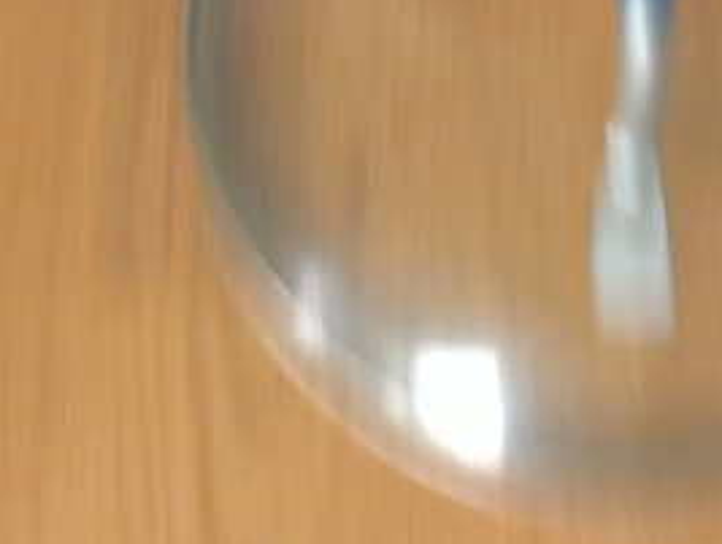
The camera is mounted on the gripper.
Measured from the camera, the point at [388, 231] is 12 in away.
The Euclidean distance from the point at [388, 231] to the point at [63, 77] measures 3 in.
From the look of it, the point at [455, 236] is 12 in from the camera.
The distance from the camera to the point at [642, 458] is 12 in.
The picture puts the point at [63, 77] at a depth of 13 in.
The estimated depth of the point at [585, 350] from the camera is 12 in.
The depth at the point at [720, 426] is 12 in.
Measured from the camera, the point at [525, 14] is 13 in away.
